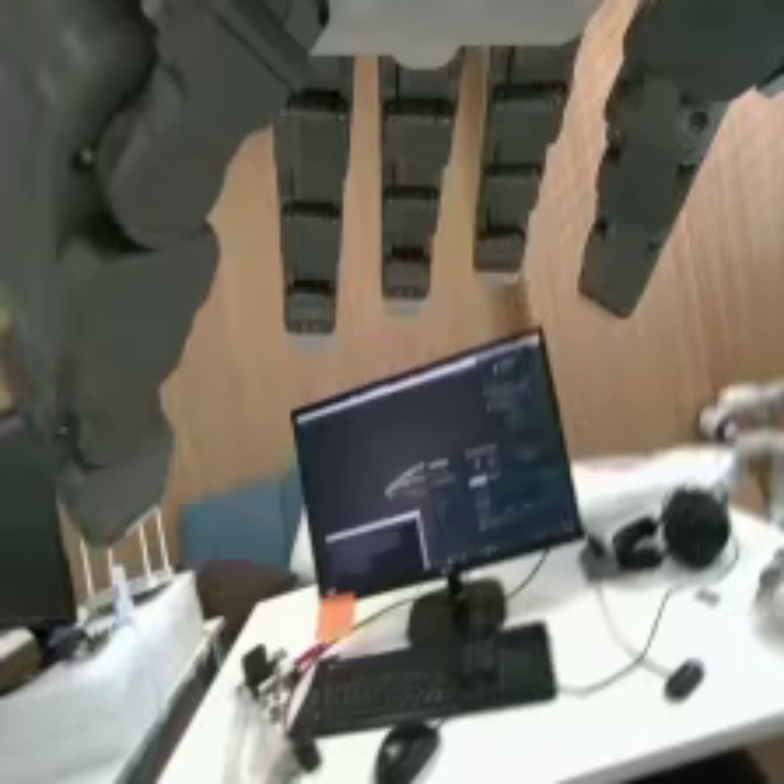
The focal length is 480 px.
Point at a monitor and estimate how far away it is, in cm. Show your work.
Location: (460, 463)
Edge pixels: (306, 498), (561, 437)
Span in pixels = √((561 - 306)² + (498 - 437)²) = 262 px
Actual span ≈ 53.0 cm
Depth = focal length × actual span / span in pixels = 480 × 53.0 / 262 = 97.1 cm
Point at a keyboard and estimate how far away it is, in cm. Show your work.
Location: (509, 666)
Edge pixels: (305, 702), (550, 661)
Span in pixels = √((550 - 305)² + (702 - 661)²) = 248 px
Actual span ≈ 43.3 cm
Depth = focal length × actual span / span in pixels = 480 × 43.3 / 248 = 83.8 cm
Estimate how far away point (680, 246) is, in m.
2.47
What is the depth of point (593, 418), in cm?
246.3
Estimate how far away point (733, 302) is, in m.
2.50
